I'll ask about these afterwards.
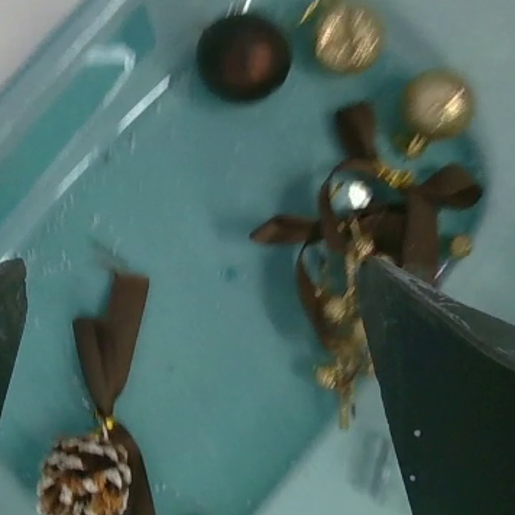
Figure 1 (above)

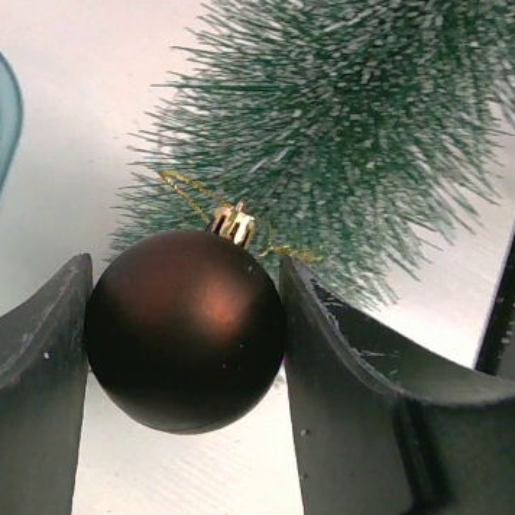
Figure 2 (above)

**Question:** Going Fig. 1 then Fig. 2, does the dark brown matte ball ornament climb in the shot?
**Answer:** no

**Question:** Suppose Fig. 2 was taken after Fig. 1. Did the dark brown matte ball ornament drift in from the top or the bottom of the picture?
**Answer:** the top

